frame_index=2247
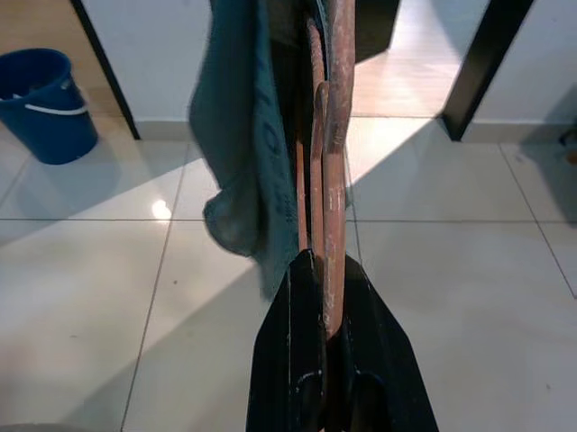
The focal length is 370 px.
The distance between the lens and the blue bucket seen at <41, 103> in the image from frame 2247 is 97.5 centimeters.
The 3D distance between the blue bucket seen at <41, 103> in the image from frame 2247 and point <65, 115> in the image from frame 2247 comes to 8.2 centimeters.
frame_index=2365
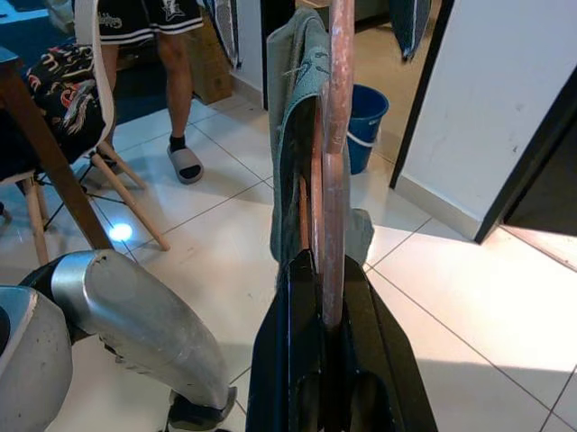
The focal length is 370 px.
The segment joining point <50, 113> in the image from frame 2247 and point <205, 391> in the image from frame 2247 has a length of 85.7 centimeters.
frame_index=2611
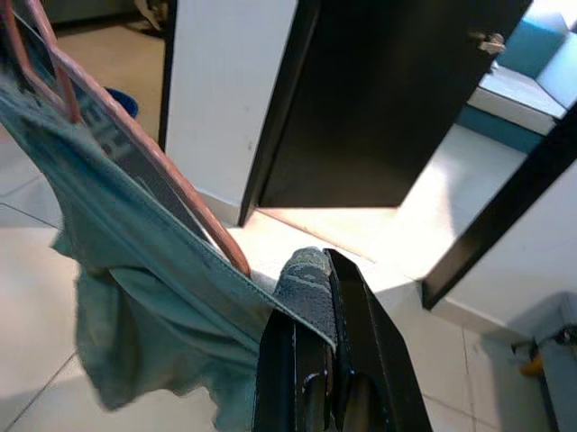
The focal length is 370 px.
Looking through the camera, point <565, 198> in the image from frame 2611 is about 93.4 centimeters away.
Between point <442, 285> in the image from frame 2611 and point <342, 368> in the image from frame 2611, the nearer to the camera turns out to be point <342, 368> in the image from frame 2611.
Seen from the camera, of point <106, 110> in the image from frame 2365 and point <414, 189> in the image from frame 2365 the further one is point <414, 189> in the image from frame 2365.
